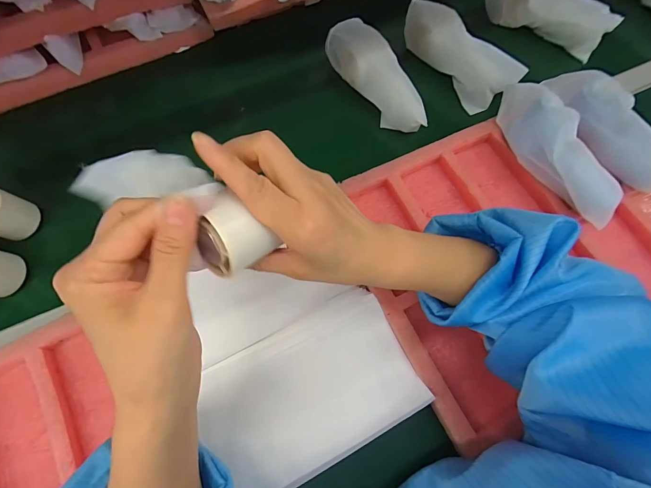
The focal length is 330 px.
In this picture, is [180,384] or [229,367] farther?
[229,367]

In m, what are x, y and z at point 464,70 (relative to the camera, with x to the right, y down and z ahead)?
(0.208, -0.259, 0.516)

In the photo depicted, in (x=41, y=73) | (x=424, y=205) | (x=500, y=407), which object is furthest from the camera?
(x=41, y=73)

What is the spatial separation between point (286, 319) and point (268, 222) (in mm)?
188

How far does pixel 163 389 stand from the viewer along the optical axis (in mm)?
175

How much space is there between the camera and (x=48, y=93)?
503mm

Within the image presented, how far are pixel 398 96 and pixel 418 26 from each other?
0.526ft

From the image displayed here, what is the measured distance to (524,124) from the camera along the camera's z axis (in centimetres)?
43.2

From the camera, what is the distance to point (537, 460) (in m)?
0.205

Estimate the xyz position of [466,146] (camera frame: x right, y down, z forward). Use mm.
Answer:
(189, -130, 456)

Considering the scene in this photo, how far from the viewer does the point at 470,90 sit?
1.703 feet

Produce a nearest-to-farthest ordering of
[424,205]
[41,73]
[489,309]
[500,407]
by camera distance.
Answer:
[489,309] → [500,407] → [424,205] → [41,73]

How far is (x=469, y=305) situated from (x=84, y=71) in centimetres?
61.5

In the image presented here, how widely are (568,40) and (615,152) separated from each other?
273 millimetres

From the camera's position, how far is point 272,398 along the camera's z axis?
33.7 centimetres

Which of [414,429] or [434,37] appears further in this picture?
[434,37]

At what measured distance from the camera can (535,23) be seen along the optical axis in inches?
22.96

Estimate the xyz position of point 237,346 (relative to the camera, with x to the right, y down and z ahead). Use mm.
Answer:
(-94, 110, 344)

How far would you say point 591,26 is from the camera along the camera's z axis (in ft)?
1.853

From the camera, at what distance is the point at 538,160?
0.423m

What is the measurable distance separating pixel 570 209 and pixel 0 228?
2.261ft

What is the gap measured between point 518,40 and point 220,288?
661 mm

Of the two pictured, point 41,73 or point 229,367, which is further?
point 41,73
